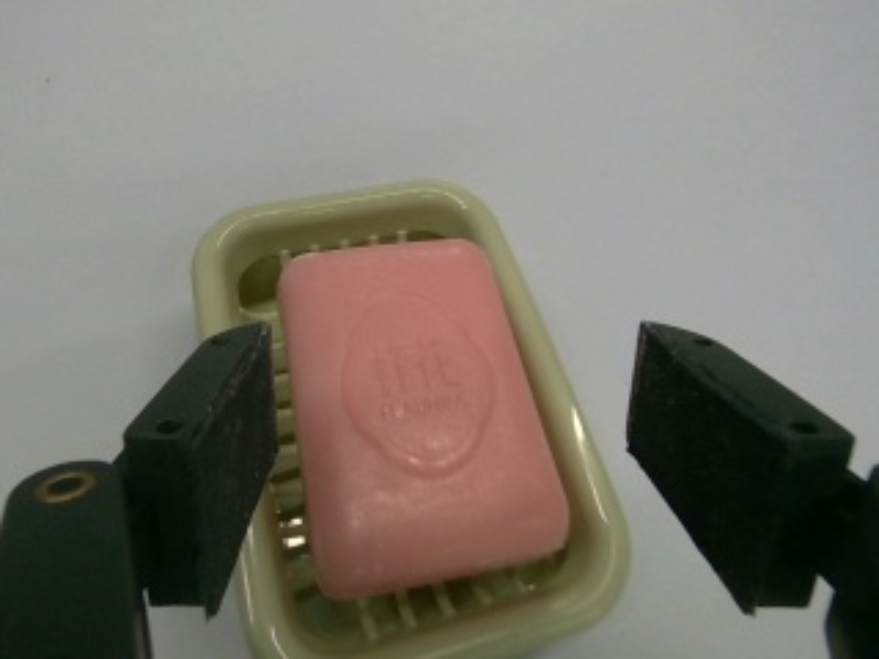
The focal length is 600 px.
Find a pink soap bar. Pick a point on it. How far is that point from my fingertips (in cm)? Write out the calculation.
Where the fingertips would meet: at (441, 369), depth: about 11.4 cm
Pink soap bar: at (435, 506), depth: about 11.9 cm
Ahead = object depth - fingertip depth = 11.9 - 11.4 = 0.5 cm
Right of the fingertips: about -0.1 cm
Down from the fingertips: about 2.8 cm
Distance = sqrt(ahead^2 + right^2 + down^2) = sqrt(0.5^2 + (-0.1)^2 + 2.8^2) = 2.8 cm
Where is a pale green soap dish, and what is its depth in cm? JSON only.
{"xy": [493, 613], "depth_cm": 12.3}
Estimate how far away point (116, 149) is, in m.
0.212
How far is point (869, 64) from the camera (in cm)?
26.8
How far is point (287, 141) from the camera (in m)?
0.220
